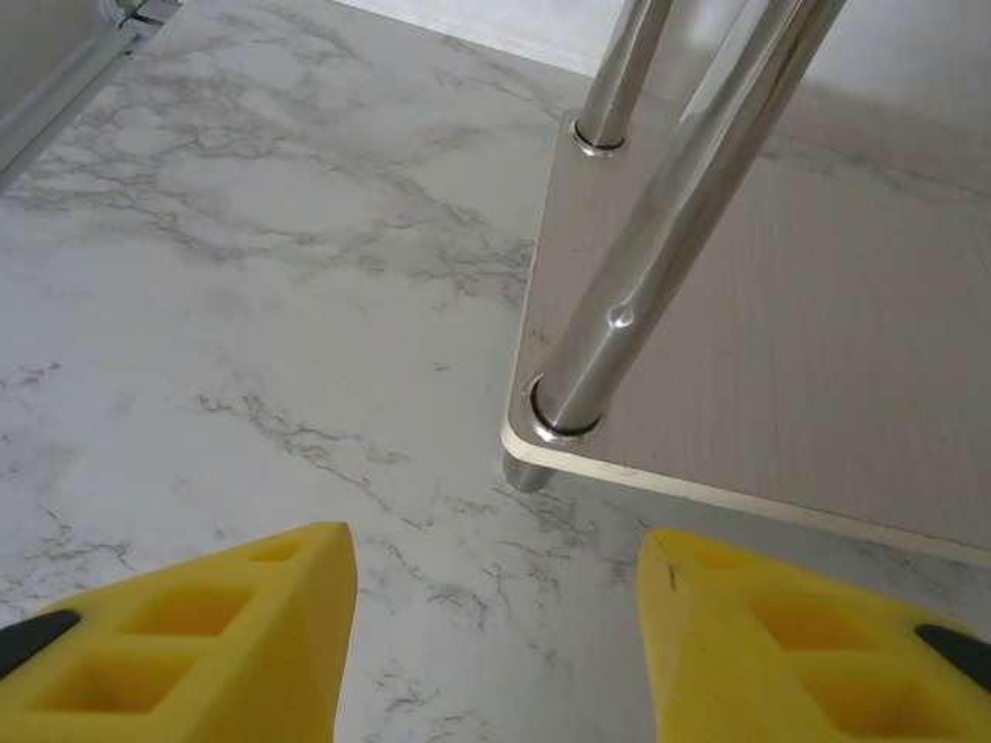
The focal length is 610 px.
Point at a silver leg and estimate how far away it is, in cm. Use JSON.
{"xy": [771, 42], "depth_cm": 9.9}
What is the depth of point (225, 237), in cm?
31.9
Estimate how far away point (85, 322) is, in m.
0.280
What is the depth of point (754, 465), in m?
0.228
